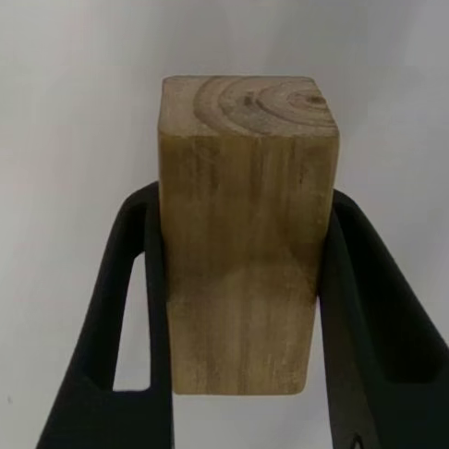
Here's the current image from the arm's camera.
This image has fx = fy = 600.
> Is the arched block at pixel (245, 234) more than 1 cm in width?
Yep.
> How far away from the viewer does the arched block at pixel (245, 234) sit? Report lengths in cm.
10.1
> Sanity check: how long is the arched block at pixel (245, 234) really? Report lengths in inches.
2.5
